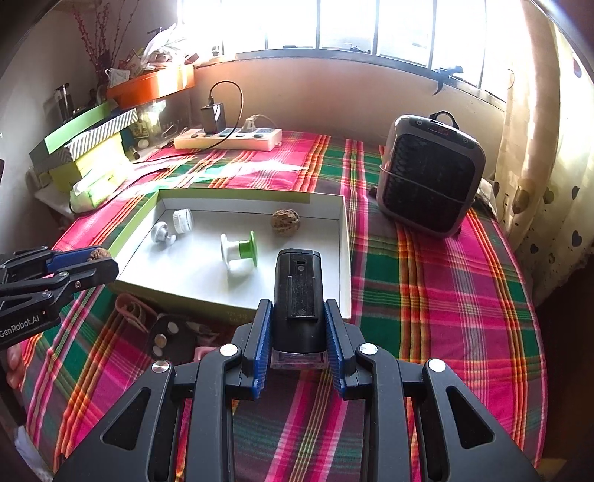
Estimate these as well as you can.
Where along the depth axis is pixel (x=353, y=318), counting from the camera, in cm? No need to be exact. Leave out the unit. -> 18
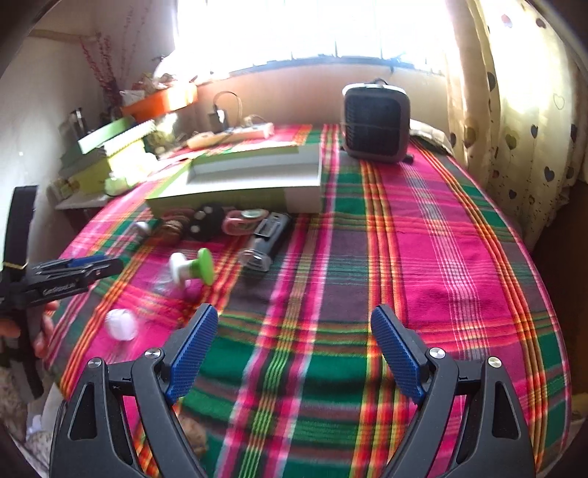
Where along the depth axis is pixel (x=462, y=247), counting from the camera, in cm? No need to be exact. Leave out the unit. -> 19
